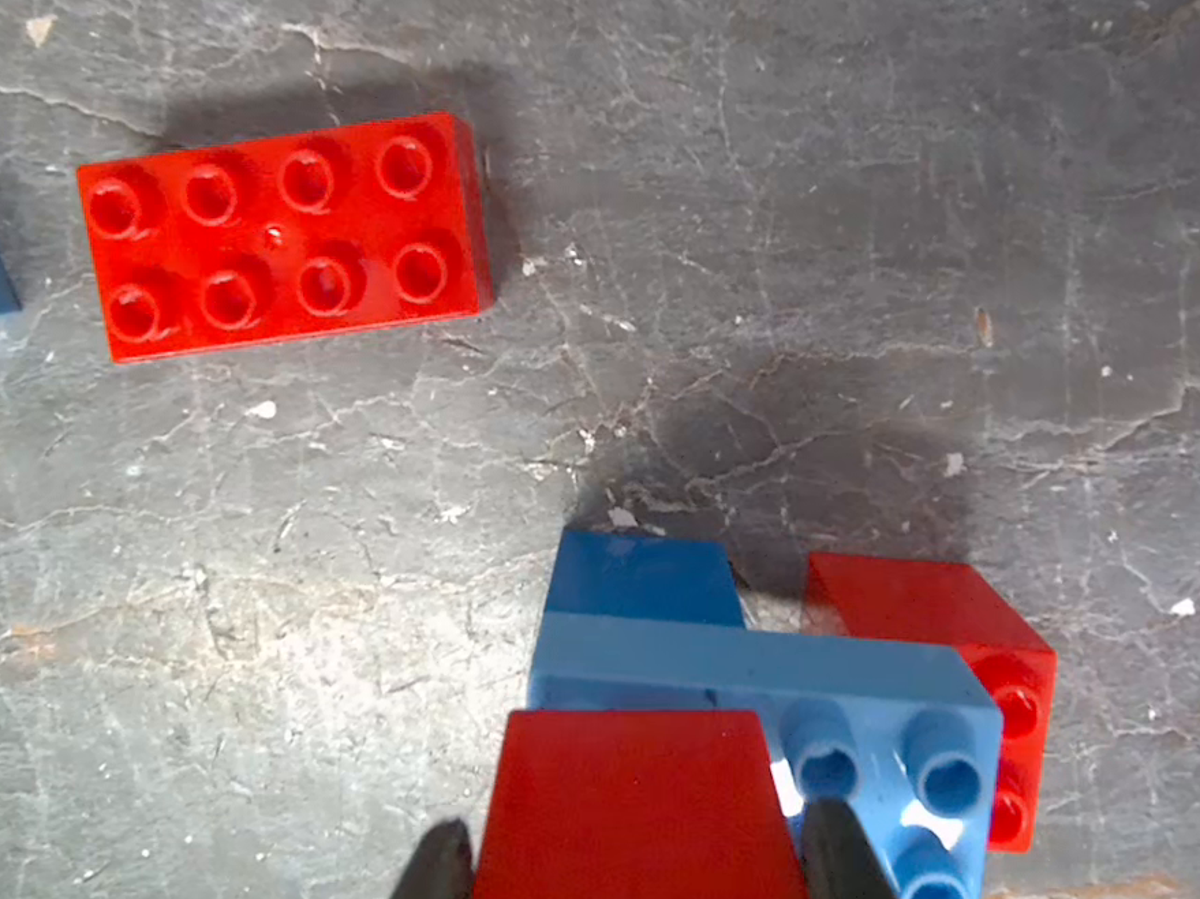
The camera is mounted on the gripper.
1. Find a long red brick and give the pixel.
292,235
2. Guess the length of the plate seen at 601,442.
I can't answer that: there isn't a plate in the photo.
